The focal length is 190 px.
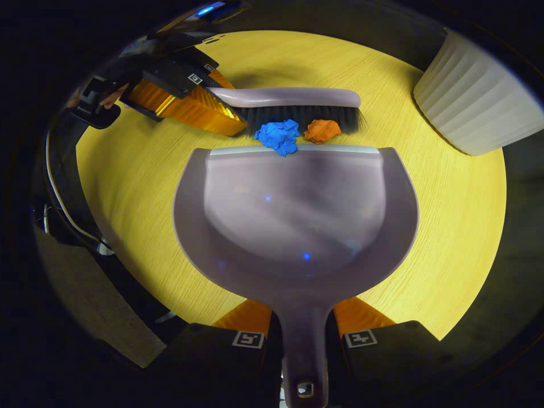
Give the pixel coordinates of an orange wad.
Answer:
[322,130]

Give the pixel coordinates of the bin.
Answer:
(473, 99)

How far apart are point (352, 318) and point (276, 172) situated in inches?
6.28

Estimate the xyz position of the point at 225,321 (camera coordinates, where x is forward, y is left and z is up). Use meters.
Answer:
(0.086, 0.032, -0.079)

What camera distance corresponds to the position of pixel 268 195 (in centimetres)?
18.2

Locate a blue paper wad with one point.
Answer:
(277, 135)

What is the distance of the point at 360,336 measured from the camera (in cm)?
5.5

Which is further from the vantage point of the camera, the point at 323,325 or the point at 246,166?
the point at 246,166

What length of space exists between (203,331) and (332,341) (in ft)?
0.216

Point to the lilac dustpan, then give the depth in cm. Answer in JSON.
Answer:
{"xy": [295, 209], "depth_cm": 17.6}

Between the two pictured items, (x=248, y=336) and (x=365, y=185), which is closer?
(x=248, y=336)

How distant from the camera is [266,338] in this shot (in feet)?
0.223

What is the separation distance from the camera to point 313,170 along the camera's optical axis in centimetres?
17.9

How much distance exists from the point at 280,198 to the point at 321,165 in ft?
0.186

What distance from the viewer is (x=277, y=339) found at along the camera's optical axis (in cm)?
6.8

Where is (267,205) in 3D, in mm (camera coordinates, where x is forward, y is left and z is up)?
(181, 5, -2)

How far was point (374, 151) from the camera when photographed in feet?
0.557

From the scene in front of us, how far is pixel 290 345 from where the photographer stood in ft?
0.212

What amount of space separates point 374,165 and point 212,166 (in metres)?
0.180

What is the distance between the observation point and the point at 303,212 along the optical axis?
175 millimetres
